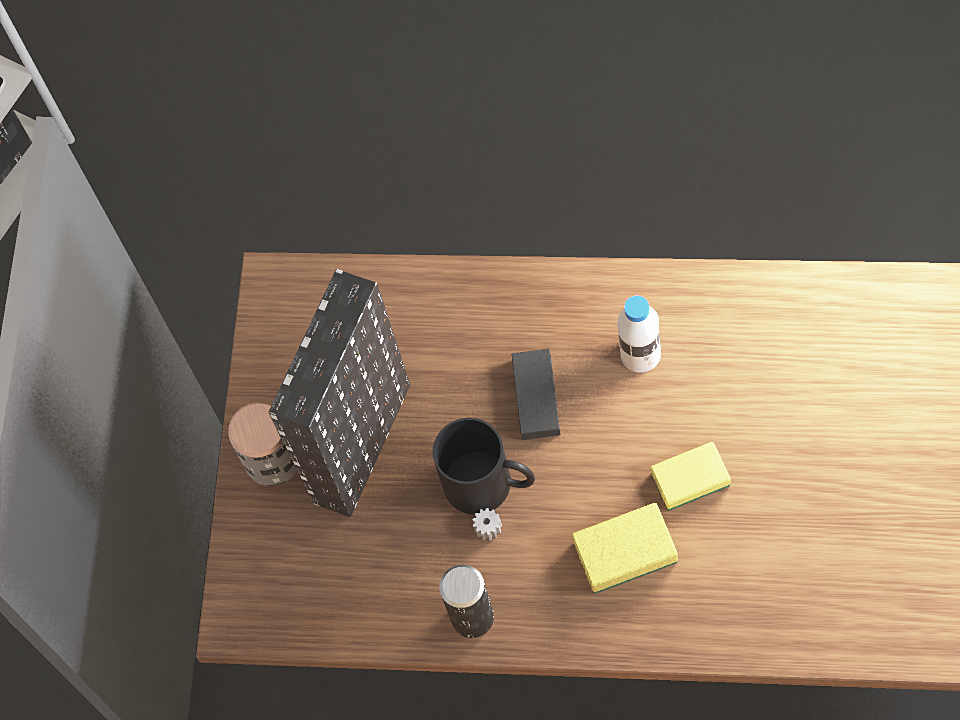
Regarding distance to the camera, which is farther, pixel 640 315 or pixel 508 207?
pixel 508 207

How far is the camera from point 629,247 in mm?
3679

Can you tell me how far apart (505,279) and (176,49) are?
121.4 cm

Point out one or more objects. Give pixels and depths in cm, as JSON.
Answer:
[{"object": "bottle", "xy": [639, 335], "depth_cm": 276.6}, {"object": "gear", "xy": [489, 520], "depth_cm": 278.7}]

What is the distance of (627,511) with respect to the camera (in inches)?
109.91

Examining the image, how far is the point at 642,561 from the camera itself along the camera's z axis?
272.8cm

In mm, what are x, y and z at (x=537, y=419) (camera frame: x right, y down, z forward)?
(73, 75, 2828)

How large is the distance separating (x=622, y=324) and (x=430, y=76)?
1192mm

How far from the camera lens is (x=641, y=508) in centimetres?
275.6

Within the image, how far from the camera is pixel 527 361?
286.1cm

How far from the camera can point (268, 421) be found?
2.768 meters

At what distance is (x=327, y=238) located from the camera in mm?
3741

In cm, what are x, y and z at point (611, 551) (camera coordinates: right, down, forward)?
(16.1, 23.4, 273.7)

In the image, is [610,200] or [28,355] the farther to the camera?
[610,200]

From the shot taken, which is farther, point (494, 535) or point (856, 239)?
point (856, 239)

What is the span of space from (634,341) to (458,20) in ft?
4.153

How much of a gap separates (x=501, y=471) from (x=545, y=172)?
1111mm

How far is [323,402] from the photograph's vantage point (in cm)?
256.1
